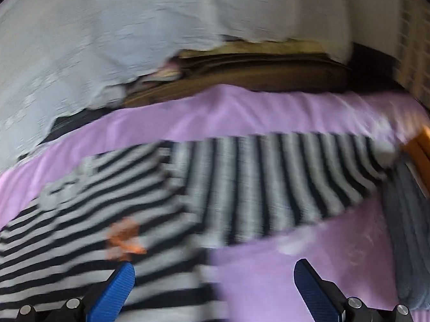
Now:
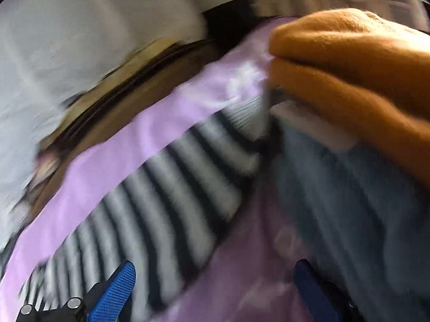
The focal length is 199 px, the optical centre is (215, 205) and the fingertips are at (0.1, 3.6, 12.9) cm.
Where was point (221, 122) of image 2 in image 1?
[365, 143]
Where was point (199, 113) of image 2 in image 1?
[353, 128]
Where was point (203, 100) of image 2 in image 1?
[357, 121]
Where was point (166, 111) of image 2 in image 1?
[331, 109]
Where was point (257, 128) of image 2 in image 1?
[384, 160]
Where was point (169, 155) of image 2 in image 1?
[335, 140]
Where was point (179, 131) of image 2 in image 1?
[341, 130]
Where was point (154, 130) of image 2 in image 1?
[323, 117]
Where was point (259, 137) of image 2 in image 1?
[384, 164]
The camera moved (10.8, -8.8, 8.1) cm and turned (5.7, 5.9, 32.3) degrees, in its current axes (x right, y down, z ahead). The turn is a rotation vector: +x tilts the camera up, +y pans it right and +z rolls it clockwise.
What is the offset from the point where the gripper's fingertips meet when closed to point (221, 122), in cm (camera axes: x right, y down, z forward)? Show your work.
Match in image 1: (365, 143)
Lens distortion: too large to triangulate
Estimated depth ≈ 15.3 cm
Right of the camera ≈ 0.5 cm
Down from the camera ≈ -6.8 cm
From the fingertips = (right, down, depth) - fingertips = (0.5, -6.8, 15.3) - (0.1, 3.6, 12.9) = (0.4, -10.4, 2.4) cm
Is that point where the fingertips would close? no
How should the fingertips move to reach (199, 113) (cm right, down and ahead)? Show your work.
Match in image 1: (353, 128)
Lens distortion: too large to triangulate
Estimated depth ≈ 16.5 cm
Right of the camera ≈ -1.4 cm
Down from the camera ≈ -8.3 cm
From the fingertips = (right, down, depth) - fingertips = (-1.4, -8.3, 16.5) - (0.1, 3.6, 12.9) = (-1.5, -11.9, 3.6) cm
Is that point where the fingertips would close? no
